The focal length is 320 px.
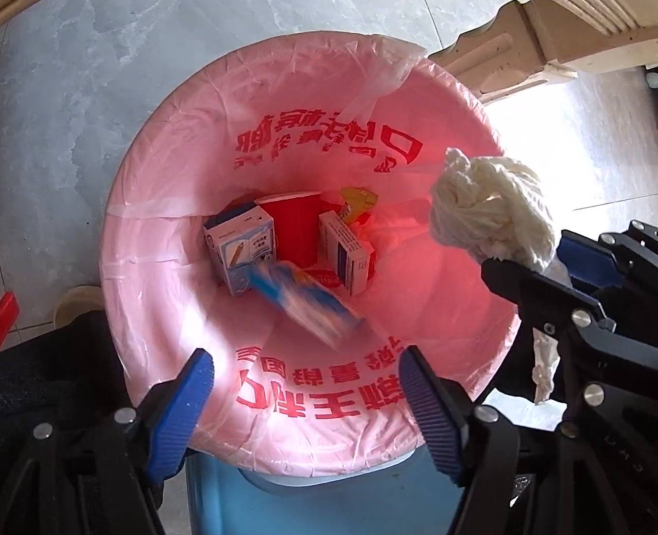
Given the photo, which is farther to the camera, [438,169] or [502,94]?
[502,94]

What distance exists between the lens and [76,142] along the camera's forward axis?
1.006 ft

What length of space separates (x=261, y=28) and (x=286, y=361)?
1.446 feet

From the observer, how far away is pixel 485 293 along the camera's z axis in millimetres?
215

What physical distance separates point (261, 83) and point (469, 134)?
128 millimetres

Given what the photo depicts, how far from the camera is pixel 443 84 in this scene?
0.150 m

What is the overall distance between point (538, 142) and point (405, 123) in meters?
0.534

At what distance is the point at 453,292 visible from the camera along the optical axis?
24.5 cm

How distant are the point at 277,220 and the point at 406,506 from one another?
1.073 ft

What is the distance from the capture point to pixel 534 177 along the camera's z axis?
0.101 m

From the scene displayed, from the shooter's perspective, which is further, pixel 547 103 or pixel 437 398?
pixel 547 103

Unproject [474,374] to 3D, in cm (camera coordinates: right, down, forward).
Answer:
(10.2, 7.3, 19.4)

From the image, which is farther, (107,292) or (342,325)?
(342,325)

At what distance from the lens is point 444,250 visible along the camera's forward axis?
10.20 inches

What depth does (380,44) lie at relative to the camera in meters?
0.133

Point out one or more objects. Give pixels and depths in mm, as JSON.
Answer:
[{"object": "blurred blue-and-white packet", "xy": [309, 307], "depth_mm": 327}, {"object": "pink bag", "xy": [145, 230], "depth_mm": 143}, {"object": "yellow wrapper", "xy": [357, 199], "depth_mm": 336}, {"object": "red cup", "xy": [296, 230], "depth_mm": 353}]

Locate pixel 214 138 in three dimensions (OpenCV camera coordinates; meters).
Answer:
(-0.067, -0.077, 0.168)

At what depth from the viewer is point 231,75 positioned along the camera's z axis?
0.401ft
